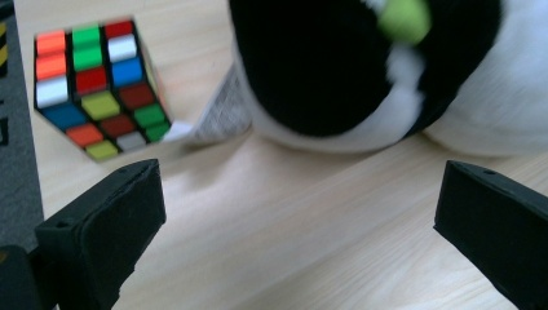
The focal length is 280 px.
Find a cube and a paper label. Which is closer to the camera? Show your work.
Cube: at (97, 88), depth ≈ 14.3 cm
Paper label: at (220, 116), depth ≈ 17.3 cm
Compare the depths: 14.3 < 17.3
Closer to the camera: cube
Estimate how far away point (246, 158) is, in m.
0.189
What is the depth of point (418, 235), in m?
0.167
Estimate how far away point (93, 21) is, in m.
0.252
